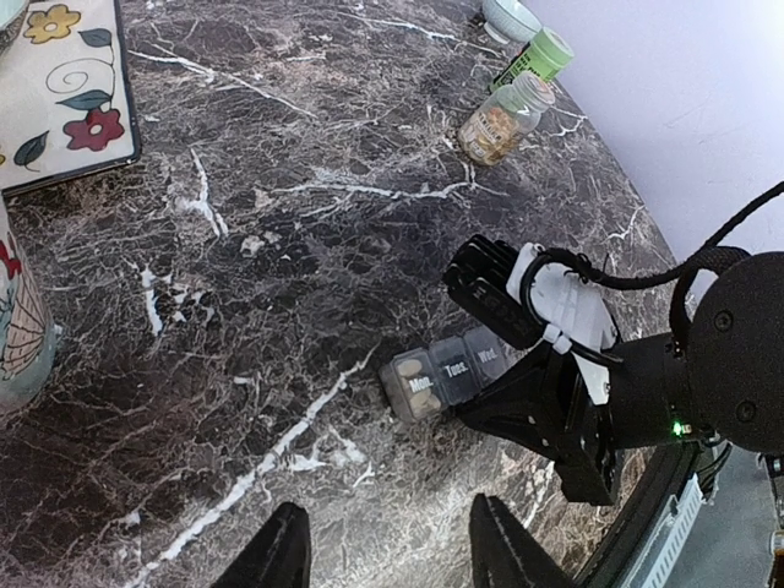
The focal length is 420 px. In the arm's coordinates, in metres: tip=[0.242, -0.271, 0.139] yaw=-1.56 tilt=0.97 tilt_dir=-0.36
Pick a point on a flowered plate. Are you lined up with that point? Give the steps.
Flowered plate: at (66, 113)
Spot straight below the gripper: (272, 500)
Error right in the picture ~ -0.174 m
Error up in the picture ~ 0.206 m
Picture right, in the arm's axes = (cos(yaw), sin(yaw)) = (cos(-1.56), sin(-1.56)) = (0.011, -1.000)
Picture up, in the arm's axes = (-sin(yaw), cos(yaw)) = (1.000, 0.011)
Move = error right * picture right + error up * picture up = -0.174 * (0.011, -1.000) + 0.206 * (1.000, 0.011) = (0.204, 0.176) m
New position = tip + move = (0.242, -0.271) + (0.204, 0.176) = (0.446, -0.095) m
Length of the move = sqrt(0.204**2 + 0.176**2) = 0.269 m
Lined up (within 0.02 m)? 0.269 >= 0.02, so no
